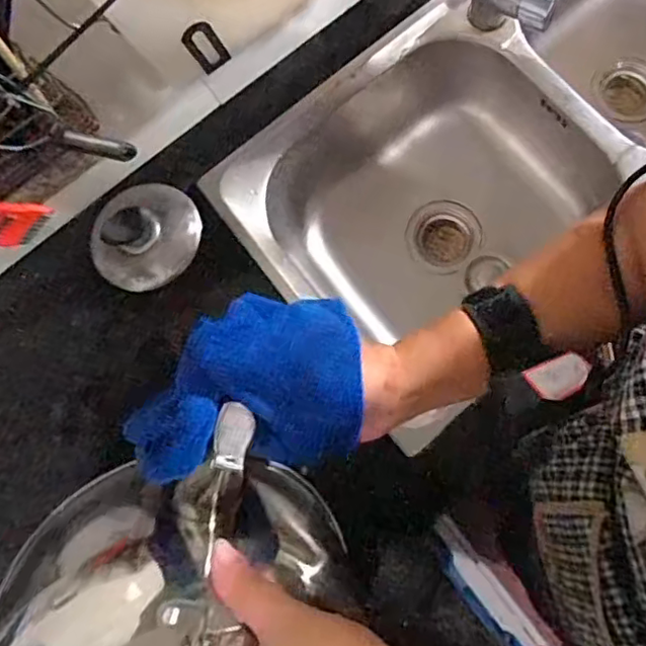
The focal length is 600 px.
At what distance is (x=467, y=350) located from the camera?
361 mm

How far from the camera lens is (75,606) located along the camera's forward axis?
39.8 cm

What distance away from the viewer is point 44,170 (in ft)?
1.965

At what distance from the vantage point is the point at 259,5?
0.561 meters

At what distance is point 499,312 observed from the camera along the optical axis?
0.374 metres

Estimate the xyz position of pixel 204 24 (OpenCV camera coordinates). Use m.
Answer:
(-0.104, -0.275, 0.536)

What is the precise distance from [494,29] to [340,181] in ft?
0.963

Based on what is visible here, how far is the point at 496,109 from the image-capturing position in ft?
2.430

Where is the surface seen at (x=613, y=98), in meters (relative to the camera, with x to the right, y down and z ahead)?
(0.442, -0.340, 0.814)

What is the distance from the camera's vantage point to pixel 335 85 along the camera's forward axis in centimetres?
68.2

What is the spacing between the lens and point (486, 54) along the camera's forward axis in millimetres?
672

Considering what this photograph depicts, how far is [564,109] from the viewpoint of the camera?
636 millimetres

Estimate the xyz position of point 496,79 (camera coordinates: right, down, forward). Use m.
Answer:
(0.224, -0.312, 0.703)

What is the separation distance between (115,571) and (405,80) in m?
0.599
